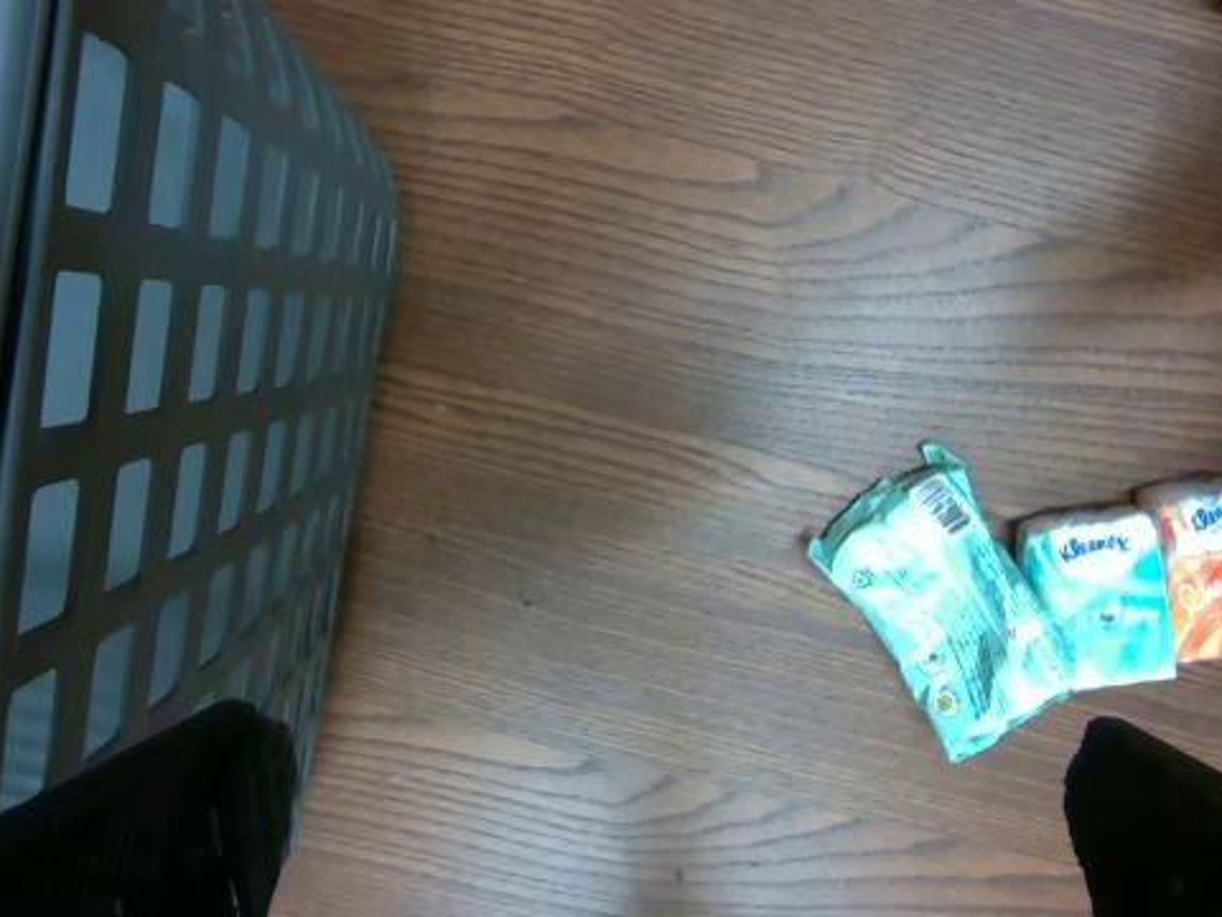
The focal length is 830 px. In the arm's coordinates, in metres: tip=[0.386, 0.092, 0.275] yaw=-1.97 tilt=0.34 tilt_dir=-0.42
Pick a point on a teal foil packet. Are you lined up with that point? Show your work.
Teal foil packet: at (910, 556)
Where the gripper would land: (668, 462)
Offset right in the image ≈ 0.105 m
Offset up in the image ≈ -0.037 m
Image right, in the arm's axes = (cos(yaw), sin(yaw)) = (cos(-1.97), sin(-1.97)) = (-0.389, -0.921)
Image up, in the arm's axes = (-sin(yaw), cos(yaw)) = (0.921, -0.389)
Move = offset right · image right + offset up · image up = 0.105 · (-0.389, -0.921) + (-0.037) · (0.921, -0.389) = (-0.075, -0.082) m
Target = tip + move = (0.386, 0.092) + (-0.075, -0.082) = (0.311, 0.010) m
Distance to move = √((-0.075)² + (-0.082)²) = 0.111 m
Lined up (within 0.02 m)? 0.111 ≥ 0.02, so no
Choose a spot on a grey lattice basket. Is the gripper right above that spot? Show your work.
Grey lattice basket: at (215, 207)
Where the gripper would land: (668, 462)
Offset right in the image ≈ -0.097 m
Offset up in the image ≈ 0.077 m
Image right, in the arm's axes = (cos(yaw), sin(yaw)) = (cos(-1.97), sin(-1.97)) = (-0.389, -0.921)
Image up, in the arm's axes = (-sin(yaw), cos(yaw)) = (0.921, -0.389)
Move = offset right · image right + offset up · image up = -0.097 · (-0.389, -0.921) + 0.077 · (0.921, -0.389) = (0.109, 0.059) m
Target = tip + move = (0.386, 0.092) + (0.109, 0.059) = (0.495, 0.151) m
Distance to move = √(0.109² + 0.059²) = 0.124 m
Lined up (within 0.02 m)? 0.124 ≥ 0.02, so no
